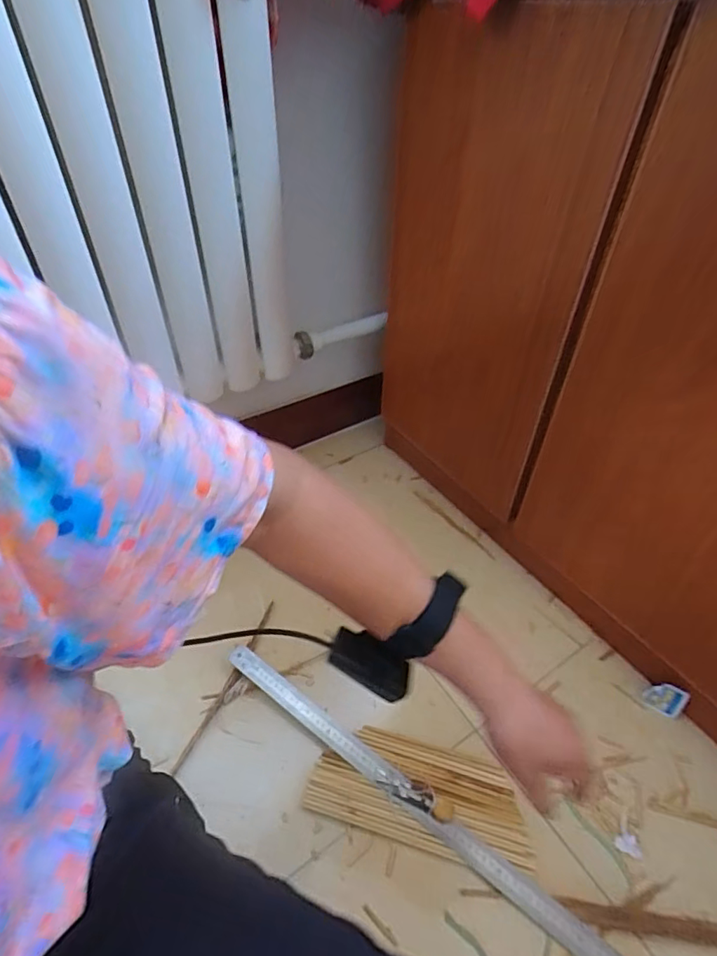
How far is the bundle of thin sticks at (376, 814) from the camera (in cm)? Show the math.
Edge pixels: (305, 783), (534, 856)
True size ≈ 30.8 cm
Size in the image = √((534 − 305)² + (856 − 783)²) = 240 px
Focal length ≈ 500 px
Depth = focal length × true size ÷ size in the image = 500 × 30.8 ÷ 240 = 64.2 cm
